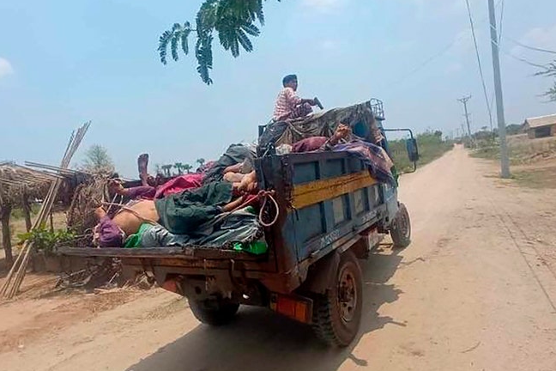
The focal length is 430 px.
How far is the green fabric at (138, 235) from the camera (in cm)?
357.8
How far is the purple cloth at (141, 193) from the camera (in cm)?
461.7
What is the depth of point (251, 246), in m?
2.942
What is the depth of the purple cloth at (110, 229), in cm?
365.1
